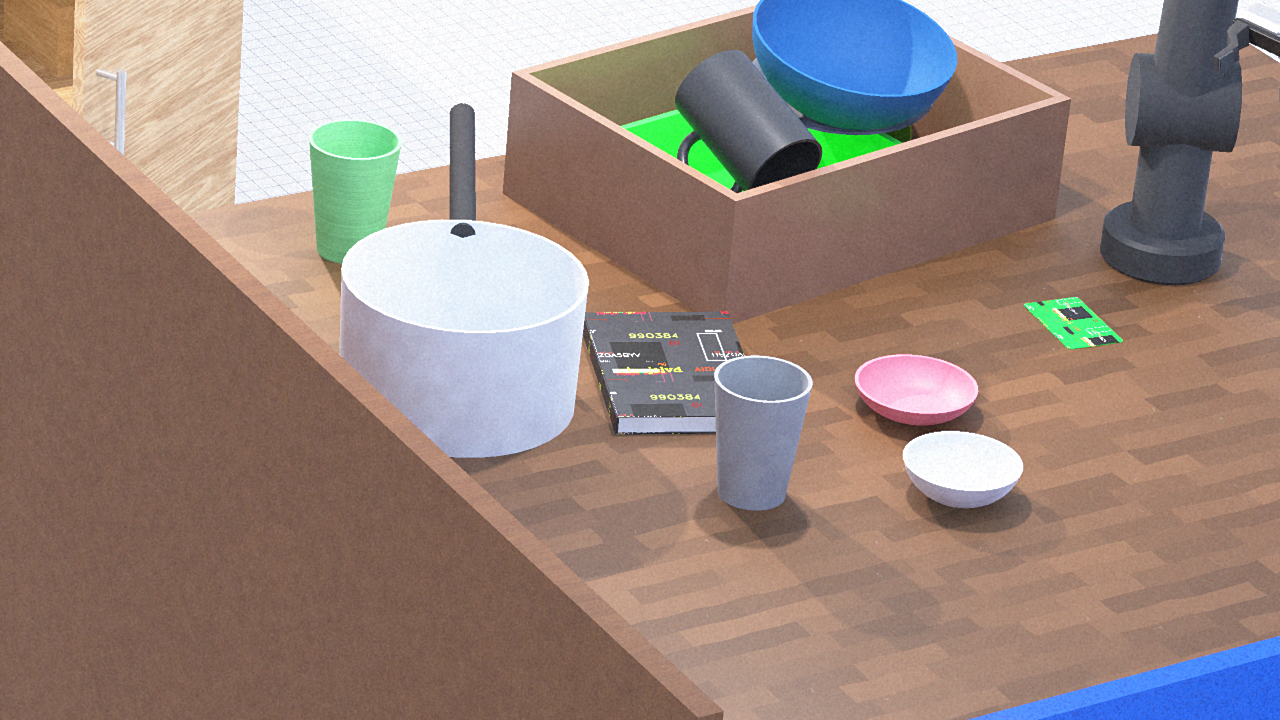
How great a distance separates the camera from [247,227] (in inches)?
161.68

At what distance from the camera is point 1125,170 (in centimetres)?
435.6

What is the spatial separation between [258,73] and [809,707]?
3214 millimetres

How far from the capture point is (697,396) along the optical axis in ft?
12.675

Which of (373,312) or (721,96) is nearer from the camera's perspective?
(373,312)

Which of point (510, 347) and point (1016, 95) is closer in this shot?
point (510, 347)

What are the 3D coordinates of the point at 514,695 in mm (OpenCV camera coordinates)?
(-88, 235, 3300)

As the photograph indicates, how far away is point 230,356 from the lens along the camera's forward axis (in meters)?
3.603

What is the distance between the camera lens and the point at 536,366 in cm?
375.8

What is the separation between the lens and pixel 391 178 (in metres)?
4.034

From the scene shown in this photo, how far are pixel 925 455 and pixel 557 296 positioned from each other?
33.4 cm

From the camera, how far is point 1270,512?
12.475 feet

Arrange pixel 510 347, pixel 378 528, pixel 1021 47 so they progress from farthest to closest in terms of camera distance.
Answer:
pixel 1021 47 > pixel 510 347 > pixel 378 528

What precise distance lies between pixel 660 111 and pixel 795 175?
25.4cm

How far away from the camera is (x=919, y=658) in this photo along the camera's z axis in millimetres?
3557

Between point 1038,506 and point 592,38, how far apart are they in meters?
3.058

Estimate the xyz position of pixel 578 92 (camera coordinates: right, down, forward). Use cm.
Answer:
(-5.5, -23.9, 420.2)
